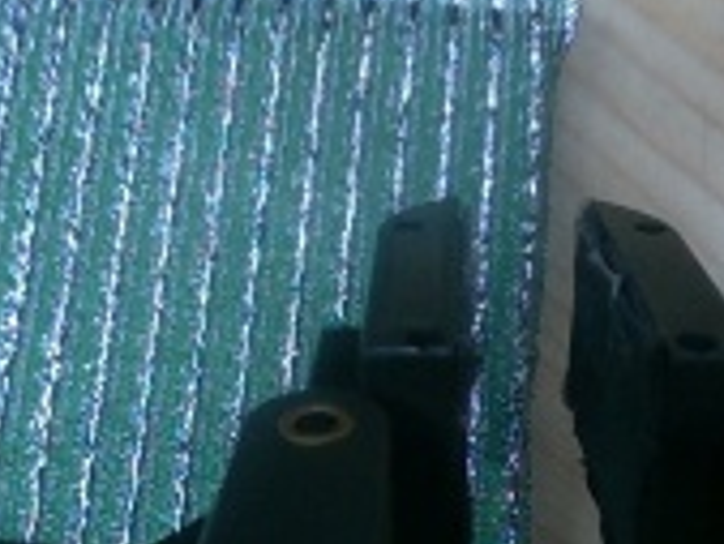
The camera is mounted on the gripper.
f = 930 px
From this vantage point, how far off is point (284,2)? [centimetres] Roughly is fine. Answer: 15 cm.
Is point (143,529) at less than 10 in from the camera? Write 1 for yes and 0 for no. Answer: 1
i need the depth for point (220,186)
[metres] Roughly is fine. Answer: 0.14 m.
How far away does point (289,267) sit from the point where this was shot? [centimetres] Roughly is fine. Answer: 13 cm.
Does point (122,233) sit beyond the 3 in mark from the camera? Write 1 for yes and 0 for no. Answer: 1
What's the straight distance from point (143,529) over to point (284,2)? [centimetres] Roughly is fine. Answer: 8 cm.
